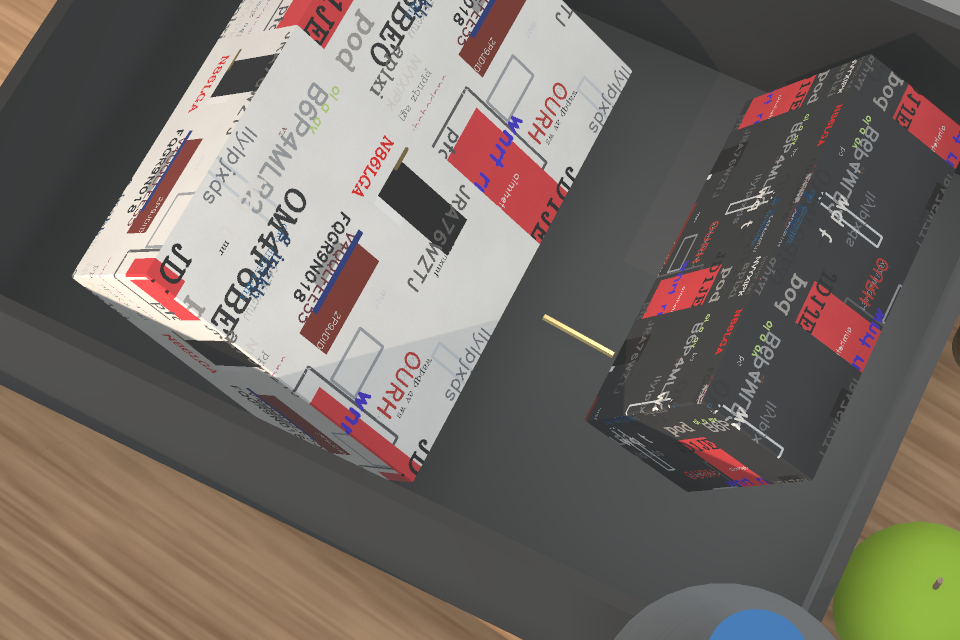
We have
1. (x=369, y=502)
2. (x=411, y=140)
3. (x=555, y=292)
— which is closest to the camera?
(x=369, y=502)

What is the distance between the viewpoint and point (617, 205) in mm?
1002

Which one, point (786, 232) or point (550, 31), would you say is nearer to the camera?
point (786, 232)

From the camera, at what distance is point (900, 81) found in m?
0.910

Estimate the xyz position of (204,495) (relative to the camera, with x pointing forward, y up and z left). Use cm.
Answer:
(95.1, -7.9, 12.4)

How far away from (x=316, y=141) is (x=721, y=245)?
18.2 cm

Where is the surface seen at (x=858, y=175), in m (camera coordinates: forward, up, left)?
(0.893, 0.061, -0.160)

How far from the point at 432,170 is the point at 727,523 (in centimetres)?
20.5

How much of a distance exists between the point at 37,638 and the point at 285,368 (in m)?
0.177

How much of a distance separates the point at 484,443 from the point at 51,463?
19.6 centimetres

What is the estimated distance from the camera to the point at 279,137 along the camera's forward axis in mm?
860

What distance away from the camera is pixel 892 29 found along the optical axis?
928 mm

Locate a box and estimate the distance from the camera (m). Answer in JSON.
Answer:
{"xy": [780, 281], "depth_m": 0.869}

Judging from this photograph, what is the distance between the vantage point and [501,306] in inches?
36.65

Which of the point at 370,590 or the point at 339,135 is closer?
the point at 339,135

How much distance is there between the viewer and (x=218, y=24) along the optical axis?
103.9cm

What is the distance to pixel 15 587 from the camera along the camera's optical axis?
93.5 cm

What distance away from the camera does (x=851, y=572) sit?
0.887 m
